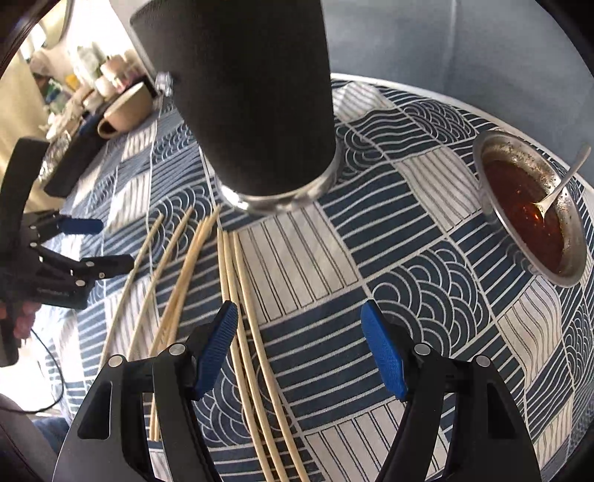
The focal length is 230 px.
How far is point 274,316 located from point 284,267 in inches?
1.29

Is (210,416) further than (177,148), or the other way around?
(177,148)

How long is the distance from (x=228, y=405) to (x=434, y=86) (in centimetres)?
37.6

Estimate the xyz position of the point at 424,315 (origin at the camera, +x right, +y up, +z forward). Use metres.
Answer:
(0.078, -0.042, 0.119)

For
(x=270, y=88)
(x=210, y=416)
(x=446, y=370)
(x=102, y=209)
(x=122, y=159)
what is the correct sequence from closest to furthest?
(x=446, y=370)
(x=270, y=88)
(x=210, y=416)
(x=102, y=209)
(x=122, y=159)

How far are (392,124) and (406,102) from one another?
0.055m

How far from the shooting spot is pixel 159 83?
0.270 ft

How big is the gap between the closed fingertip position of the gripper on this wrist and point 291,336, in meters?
0.017

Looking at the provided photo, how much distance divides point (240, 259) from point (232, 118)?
0.092m

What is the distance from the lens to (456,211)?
0.467ft

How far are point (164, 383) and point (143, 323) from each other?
0.127 m

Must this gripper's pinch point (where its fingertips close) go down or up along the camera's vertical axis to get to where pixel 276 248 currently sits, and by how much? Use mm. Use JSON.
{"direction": "up", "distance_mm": 35}

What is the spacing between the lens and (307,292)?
5.43 inches

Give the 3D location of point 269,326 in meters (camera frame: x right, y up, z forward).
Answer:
(-0.016, -0.049, 0.133)

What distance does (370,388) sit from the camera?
0.351 feet

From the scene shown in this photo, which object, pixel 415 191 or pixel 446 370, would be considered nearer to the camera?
pixel 446 370

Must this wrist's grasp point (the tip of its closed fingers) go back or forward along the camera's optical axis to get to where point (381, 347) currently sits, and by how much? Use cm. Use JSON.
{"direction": "back", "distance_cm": 4.5}

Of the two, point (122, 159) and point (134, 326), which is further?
point (122, 159)

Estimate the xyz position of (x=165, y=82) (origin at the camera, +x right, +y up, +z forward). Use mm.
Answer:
(-67, 84, 79)

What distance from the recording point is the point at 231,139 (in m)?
0.114

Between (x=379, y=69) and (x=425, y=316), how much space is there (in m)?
0.284

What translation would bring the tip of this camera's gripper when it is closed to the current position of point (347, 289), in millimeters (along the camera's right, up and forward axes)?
(30, 10, 6)

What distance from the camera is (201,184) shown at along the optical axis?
196mm

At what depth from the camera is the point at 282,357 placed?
0.123m

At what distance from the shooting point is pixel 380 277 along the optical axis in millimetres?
134

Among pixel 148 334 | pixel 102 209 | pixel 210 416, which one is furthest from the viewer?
pixel 102 209

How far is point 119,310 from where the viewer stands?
0.154 metres
